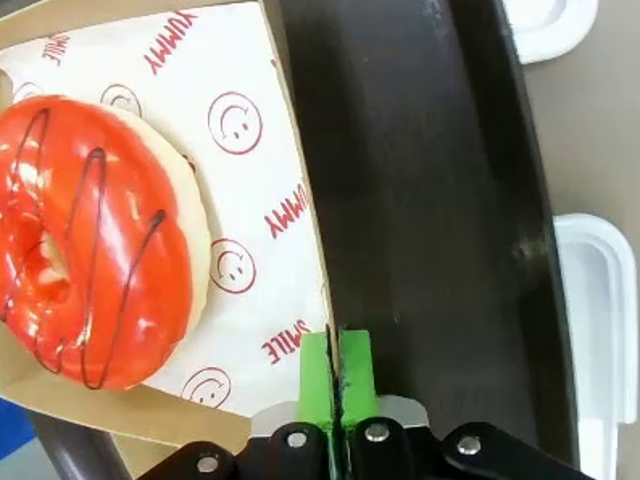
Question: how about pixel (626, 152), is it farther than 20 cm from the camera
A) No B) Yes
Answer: B

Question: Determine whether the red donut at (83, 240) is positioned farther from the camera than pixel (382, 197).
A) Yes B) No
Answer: B

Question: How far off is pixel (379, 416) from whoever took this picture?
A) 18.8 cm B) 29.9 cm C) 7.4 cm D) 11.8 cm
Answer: D

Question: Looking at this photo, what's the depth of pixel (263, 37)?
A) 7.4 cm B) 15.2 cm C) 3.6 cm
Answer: B

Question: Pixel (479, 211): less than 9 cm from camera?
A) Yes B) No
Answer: B

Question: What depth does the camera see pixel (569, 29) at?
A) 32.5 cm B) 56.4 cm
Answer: A

